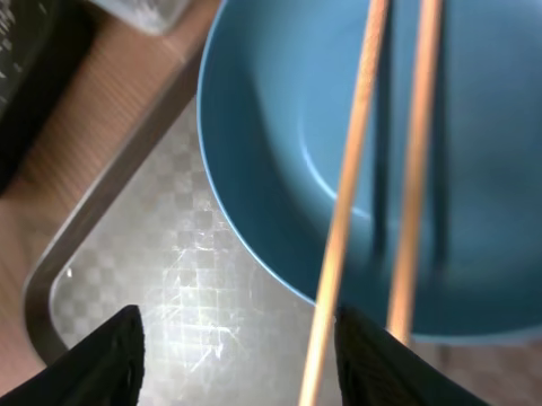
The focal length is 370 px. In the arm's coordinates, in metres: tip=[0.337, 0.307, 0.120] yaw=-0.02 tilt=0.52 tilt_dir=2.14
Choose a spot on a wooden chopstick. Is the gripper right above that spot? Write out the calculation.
Wooden chopstick: pixel (331, 271)
Going straight down, the gripper lands at: (283, 275)
Gap right in the picture ≈ 0.022 m
Gap up in the picture ≈ 0.004 m
Picture right, in the arm's axes = (cos(yaw), sin(yaw)) = (cos(-0.02), sin(-0.02)) = (1.000, -0.020)
Picture up, in the arm's axes = (-sin(yaw), cos(yaw)) = (0.020, 1.000)
Move = gap right × picture right + gap up × picture up = 0.022 × (1.000, -0.020) + 0.004 × (0.020, 1.000) = (0.022, 0.004) m
Target = tip + move = (0.337, 0.307) + (0.022, 0.004) = (0.359, 0.311) m
Distance to move = √(0.022² + 0.004²) = 0.022 m
Lined up (within 0.02 m)? 0.022 ≥ 0.02, so no
